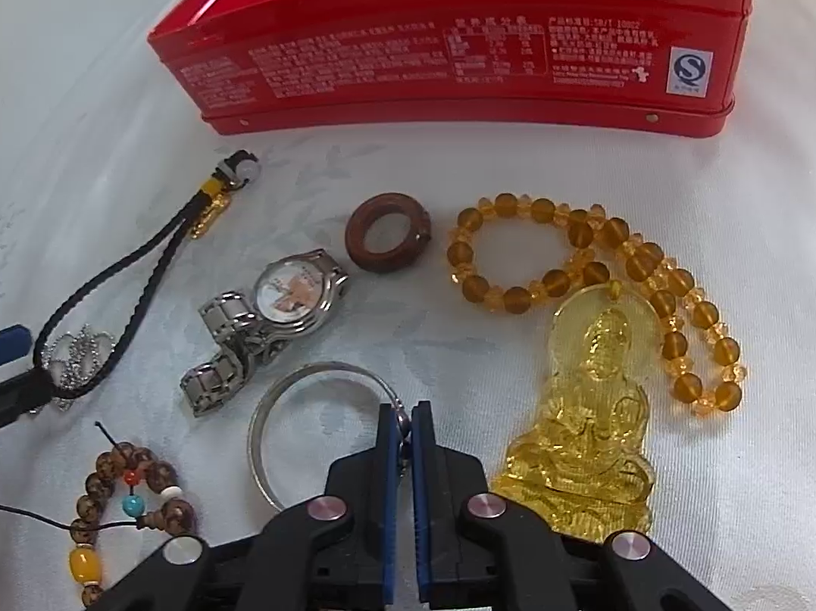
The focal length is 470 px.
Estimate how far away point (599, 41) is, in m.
0.123
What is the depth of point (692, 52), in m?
0.112
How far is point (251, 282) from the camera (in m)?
0.169
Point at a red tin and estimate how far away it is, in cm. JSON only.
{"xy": [477, 32], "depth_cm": 13.5}
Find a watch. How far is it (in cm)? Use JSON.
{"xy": [266, 326], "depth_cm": 14.7}
